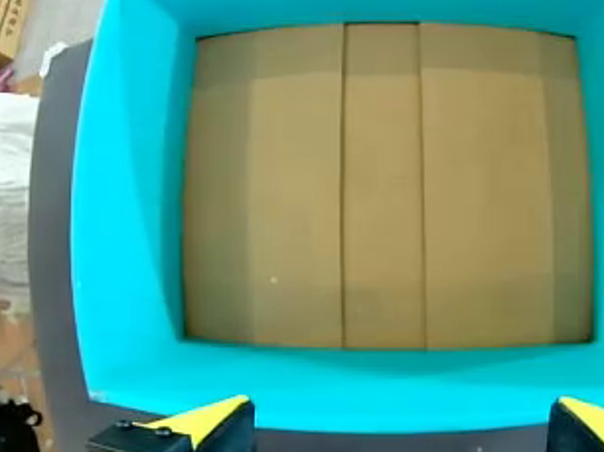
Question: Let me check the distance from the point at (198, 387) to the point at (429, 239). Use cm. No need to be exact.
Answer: 20

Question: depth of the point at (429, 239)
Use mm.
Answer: 318

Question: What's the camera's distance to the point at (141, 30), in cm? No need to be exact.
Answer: 29

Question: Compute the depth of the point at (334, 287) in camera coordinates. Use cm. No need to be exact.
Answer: 33

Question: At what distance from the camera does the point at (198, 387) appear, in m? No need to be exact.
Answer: 0.25

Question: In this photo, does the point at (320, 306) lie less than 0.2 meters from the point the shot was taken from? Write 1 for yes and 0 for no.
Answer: 0

